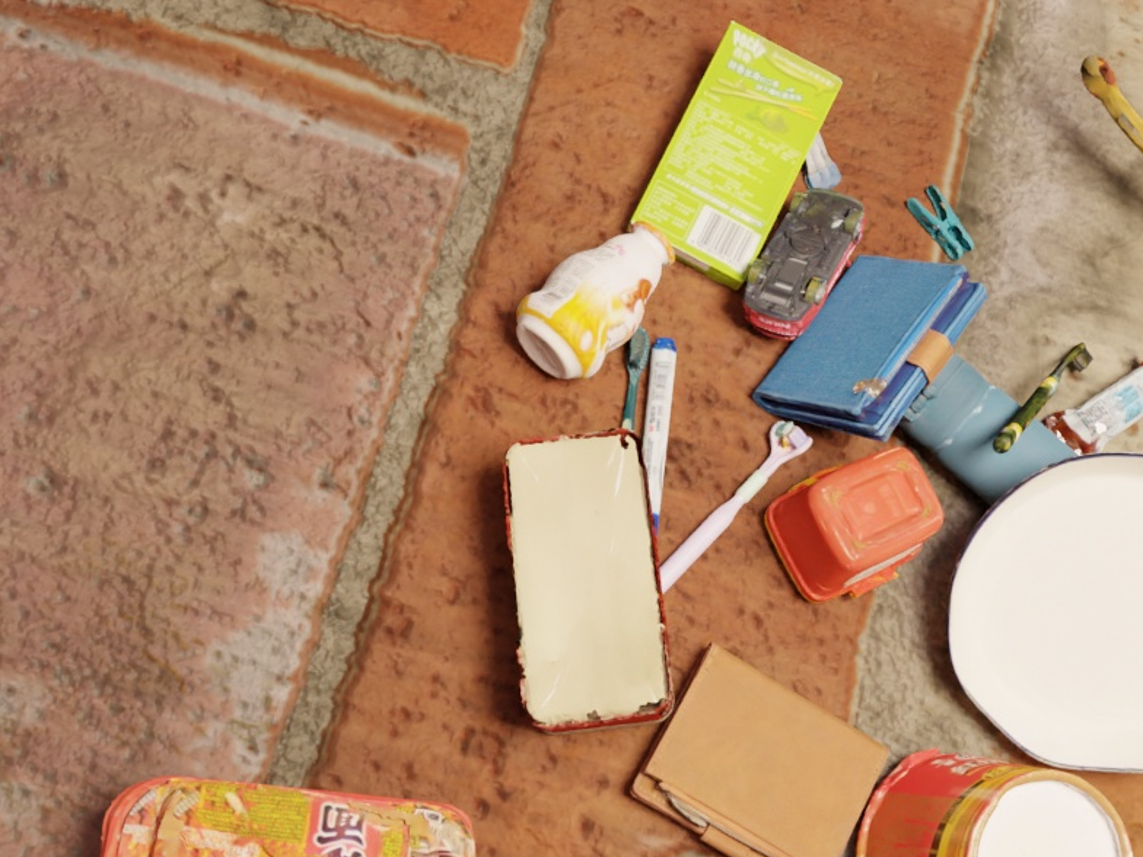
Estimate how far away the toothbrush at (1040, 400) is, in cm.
87.2
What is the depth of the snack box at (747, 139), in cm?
88.4
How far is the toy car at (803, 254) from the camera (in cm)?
87.9
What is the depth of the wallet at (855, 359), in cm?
85.9
